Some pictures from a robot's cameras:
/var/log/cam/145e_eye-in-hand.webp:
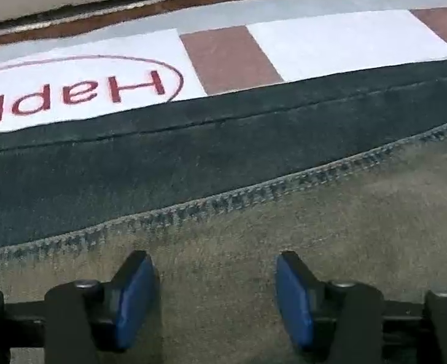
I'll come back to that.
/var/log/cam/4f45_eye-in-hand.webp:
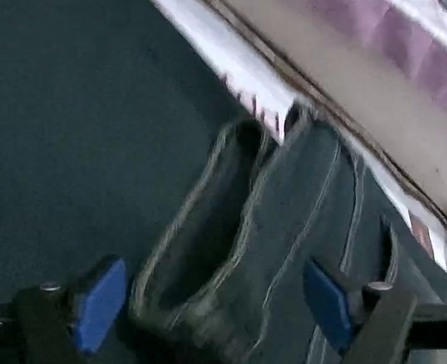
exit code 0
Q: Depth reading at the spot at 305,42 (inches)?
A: 16.8 inches
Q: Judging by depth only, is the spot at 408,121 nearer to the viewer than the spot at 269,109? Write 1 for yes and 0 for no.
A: 0
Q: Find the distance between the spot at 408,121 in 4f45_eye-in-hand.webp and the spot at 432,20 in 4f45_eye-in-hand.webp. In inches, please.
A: 5.6 inches
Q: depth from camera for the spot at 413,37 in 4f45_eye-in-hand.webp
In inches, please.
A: 15.5 inches
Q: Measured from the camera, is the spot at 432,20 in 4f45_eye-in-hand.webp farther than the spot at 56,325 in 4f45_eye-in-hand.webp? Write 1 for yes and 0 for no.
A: 1
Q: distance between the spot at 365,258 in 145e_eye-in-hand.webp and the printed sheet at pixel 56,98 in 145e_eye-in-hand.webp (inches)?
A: 7.2 inches
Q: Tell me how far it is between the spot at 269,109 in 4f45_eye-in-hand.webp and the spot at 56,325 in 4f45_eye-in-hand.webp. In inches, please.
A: 12.4 inches
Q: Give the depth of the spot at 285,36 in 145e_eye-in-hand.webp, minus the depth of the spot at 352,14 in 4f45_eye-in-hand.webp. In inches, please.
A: -3.6 inches
